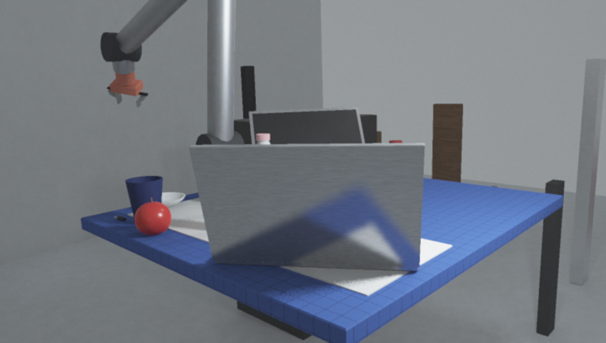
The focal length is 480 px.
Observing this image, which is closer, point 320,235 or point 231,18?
point 320,235

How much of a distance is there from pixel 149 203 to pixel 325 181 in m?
0.41

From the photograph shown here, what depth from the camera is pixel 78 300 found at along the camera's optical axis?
263.2cm

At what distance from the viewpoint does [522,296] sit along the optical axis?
8.256 feet

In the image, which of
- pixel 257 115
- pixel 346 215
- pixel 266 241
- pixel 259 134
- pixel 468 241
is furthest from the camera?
pixel 257 115

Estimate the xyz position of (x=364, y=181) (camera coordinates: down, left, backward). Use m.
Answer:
(0.014, -0.083, -0.636)

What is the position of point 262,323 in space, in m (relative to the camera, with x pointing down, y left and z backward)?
(0.739, 0.197, -2.316)

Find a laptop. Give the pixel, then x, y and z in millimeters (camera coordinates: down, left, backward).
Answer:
(312, 204), at (47, -14, -667)

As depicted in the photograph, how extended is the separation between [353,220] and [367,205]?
0.03 meters

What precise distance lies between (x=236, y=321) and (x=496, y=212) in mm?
1665

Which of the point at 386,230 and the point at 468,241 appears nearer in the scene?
the point at 386,230

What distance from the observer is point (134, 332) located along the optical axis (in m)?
2.27

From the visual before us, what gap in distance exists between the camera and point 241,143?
115.3 cm

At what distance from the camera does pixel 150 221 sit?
0.88 metres

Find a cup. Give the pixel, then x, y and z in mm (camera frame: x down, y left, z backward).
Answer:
[143, 191], at (39, 319, -956)

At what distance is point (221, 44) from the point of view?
1.06 metres

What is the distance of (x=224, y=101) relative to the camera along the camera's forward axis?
1.10 meters

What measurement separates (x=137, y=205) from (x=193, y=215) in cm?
12.2

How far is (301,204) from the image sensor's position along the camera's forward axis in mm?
670
